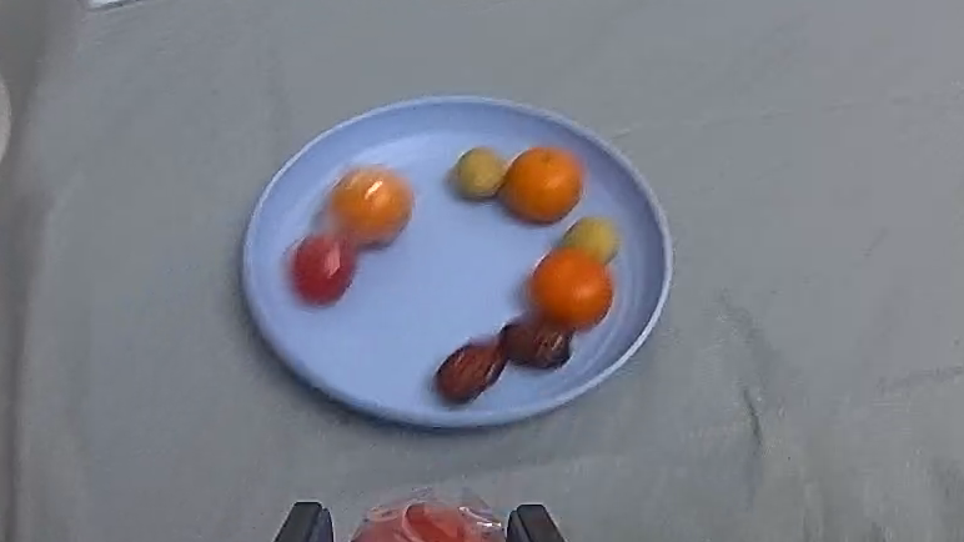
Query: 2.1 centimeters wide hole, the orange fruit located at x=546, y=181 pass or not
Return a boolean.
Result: False
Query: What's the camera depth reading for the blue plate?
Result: 44.7 centimeters from the camera.
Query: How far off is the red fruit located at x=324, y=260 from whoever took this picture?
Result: Close to 43.1 centimeters.
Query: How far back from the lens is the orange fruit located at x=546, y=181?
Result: Roughly 45.8 centimeters.
